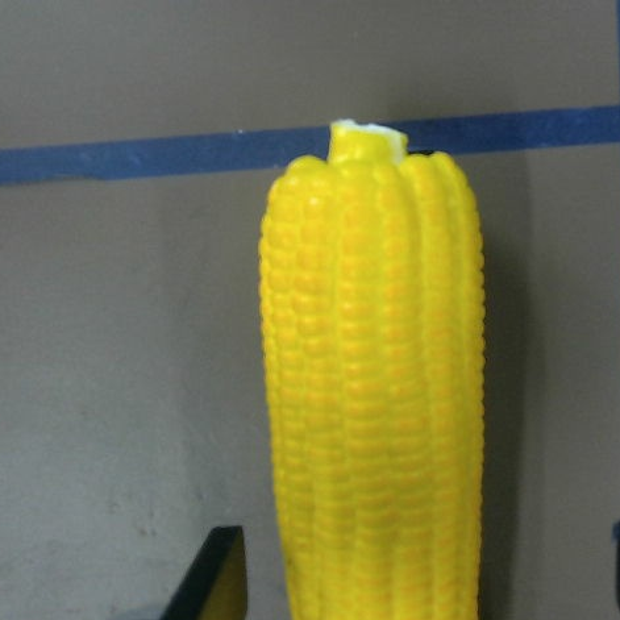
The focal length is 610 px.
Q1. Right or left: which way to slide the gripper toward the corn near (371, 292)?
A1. left

